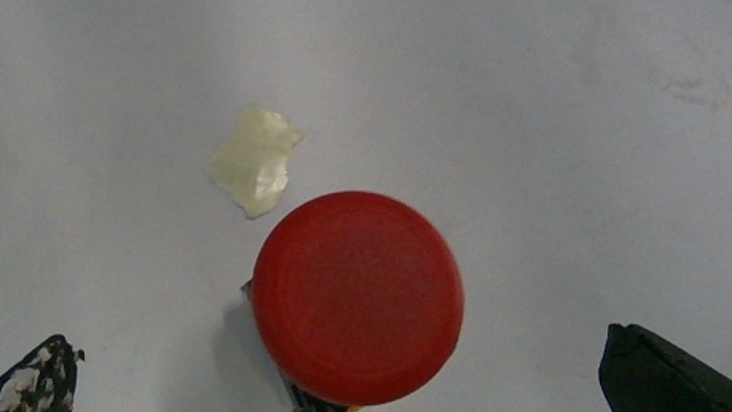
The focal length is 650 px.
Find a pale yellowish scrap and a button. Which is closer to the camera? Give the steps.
Pale yellowish scrap: at (255, 160), depth ≈ 19.2 cm
Button: at (358, 297), depth ≈ 10.8 cm
Depths: 10.8 < 19.2
Closer to the camera: button
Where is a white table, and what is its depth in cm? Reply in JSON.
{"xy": [3, 51], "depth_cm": 19.4}
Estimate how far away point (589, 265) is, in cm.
19.5
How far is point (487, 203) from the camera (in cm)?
19.7
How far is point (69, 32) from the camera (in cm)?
19.9
